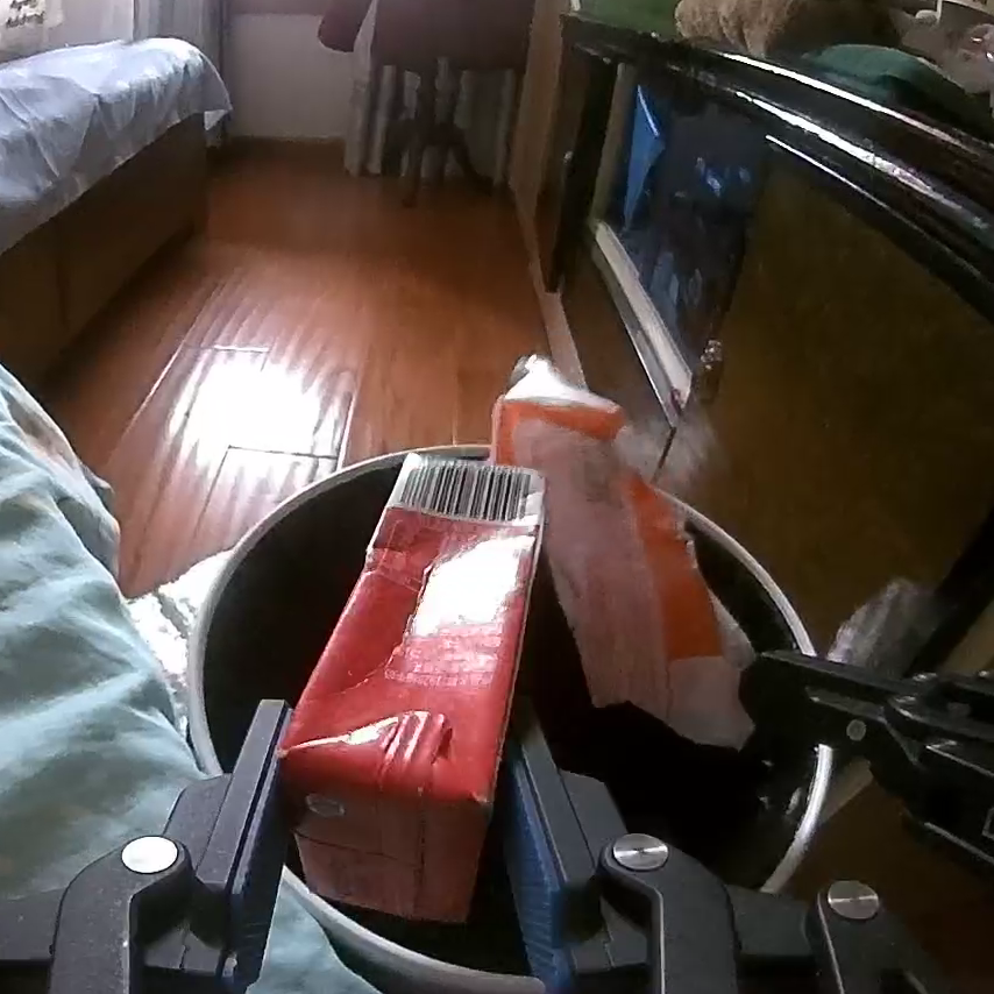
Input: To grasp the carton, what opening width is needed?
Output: My estimate is 31 millimetres.
